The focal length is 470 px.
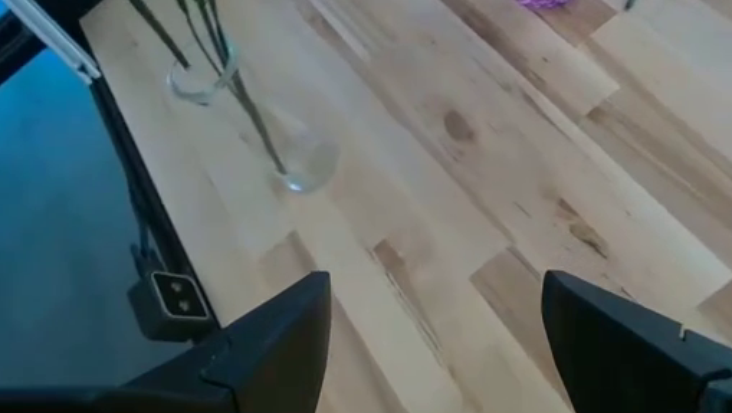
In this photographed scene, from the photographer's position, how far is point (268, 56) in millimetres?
476

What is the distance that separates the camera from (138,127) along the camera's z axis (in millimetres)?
512

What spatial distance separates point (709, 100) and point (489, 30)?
0.175 metres

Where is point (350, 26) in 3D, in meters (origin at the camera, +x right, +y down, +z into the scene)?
(-0.014, -0.172, 0.450)

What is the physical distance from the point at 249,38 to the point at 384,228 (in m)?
0.265

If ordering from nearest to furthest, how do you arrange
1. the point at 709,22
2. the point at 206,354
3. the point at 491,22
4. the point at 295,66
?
the point at 206,354 → the point at 709,22 → the point at 491,22 → the point at 295,66

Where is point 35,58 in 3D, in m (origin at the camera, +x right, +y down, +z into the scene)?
(-0.422, -0.190, 0.625)

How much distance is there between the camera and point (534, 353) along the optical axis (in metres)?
0.303

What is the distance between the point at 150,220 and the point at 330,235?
0.633 feet

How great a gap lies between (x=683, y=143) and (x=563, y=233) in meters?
0.104

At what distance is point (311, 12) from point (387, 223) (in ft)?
0.799

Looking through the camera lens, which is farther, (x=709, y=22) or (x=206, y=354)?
(x=709, y=22)

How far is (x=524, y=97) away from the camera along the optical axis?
361 mm

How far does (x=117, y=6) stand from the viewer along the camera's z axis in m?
0.601

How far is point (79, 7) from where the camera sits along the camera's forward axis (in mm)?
611

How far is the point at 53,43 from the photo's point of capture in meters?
0.549

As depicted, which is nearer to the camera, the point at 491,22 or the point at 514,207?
the point at 514,207

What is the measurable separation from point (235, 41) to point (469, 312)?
369 mm

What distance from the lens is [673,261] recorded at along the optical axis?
28.9cm

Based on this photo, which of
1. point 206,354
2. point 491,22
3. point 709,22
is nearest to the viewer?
point 206,354

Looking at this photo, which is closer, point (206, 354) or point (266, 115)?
point (206, 354)

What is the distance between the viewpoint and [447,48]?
40.2 centimetres

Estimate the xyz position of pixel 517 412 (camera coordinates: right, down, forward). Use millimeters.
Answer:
(98, 134, 296)
